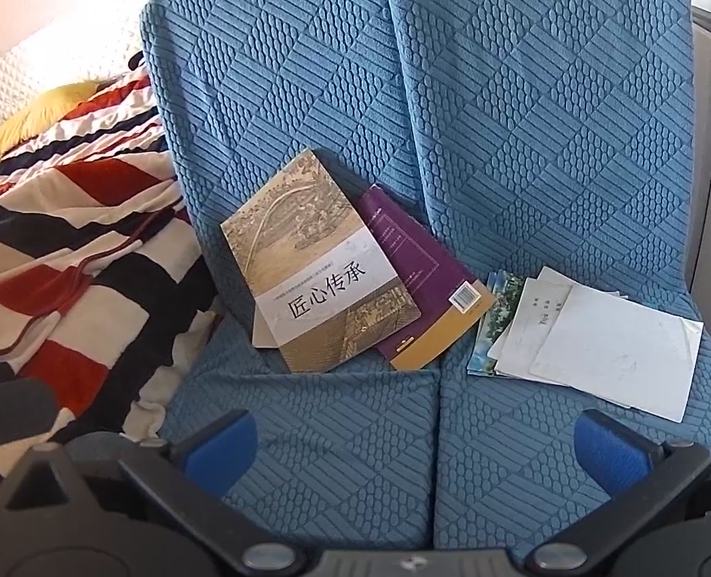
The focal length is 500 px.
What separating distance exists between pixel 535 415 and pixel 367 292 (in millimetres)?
261

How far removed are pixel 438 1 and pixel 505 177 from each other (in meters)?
0.226

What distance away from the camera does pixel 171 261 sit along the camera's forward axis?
73.1cm

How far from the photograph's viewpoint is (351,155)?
0.621 meters

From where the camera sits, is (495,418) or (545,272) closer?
(495,418)

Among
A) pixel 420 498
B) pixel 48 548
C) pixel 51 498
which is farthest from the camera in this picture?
pixel 420 498

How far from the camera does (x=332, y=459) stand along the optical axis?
530 millimetres

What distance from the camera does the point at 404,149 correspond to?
1.946ft

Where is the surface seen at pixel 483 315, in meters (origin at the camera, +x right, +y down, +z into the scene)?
(0.170, 0.036, 0.645)

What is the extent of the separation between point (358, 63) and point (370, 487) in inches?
18.90

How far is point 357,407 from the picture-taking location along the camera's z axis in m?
0.581

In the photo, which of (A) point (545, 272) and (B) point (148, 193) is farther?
(B) point (148, 193)

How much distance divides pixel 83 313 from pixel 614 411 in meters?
0.671

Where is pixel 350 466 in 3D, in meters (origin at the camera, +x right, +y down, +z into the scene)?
(-0.008, 0.193, 0.516)

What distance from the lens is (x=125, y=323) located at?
2.042 feet

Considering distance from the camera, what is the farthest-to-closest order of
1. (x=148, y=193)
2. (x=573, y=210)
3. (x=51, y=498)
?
1. (x=148, y=193)
2. (x=573, y=210)
3. (x=51, y=498)

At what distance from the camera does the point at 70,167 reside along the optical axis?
2.566ft

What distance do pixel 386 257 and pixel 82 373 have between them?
41.6 cm

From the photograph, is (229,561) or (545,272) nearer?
(229,561)

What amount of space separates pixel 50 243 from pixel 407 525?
0.678 m

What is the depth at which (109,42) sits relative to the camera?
159.2cm

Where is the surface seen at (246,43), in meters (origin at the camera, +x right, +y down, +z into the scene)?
(-0.147, -0.312, 0.572)

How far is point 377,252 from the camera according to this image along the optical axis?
0.634m
